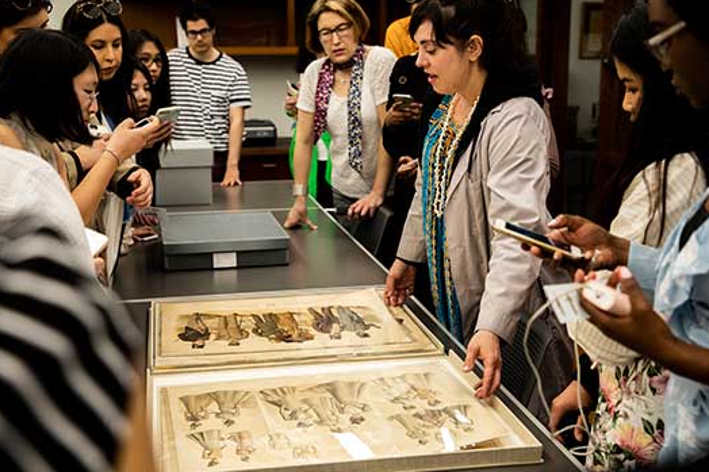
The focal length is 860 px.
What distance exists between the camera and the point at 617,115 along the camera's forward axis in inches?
137

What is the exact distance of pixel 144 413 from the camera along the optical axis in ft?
1.73

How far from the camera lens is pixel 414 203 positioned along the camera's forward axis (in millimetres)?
2304

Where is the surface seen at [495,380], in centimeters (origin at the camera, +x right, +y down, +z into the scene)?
(25, 26, 153)

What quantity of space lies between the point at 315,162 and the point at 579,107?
1.26m

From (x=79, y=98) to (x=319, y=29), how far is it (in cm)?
181

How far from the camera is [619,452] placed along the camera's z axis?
1494 mm

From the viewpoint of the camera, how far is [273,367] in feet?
5.61

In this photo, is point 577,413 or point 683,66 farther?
point 577,413

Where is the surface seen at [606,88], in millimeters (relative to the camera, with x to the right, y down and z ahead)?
(1019, -596, 3500)

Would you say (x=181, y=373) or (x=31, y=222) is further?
(x=181, y=373)

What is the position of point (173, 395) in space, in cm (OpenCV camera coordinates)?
(-32, 28, 153)

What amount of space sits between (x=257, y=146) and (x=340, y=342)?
388cm

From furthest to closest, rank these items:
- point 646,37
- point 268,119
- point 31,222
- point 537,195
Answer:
point 268,119 → point 537,195 → point 646,37 → point 31,222

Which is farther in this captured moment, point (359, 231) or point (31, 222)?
point (359, 231)

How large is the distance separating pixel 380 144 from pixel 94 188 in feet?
5.85

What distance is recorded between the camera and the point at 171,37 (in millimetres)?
5760

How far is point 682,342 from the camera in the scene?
113cm

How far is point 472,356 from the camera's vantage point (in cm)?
163

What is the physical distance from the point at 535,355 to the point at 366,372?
44 cm

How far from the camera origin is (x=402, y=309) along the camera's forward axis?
207 cm

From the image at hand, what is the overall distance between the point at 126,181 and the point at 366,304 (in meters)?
0.89

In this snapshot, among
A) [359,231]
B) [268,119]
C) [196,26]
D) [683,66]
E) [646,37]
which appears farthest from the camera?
[268,119]
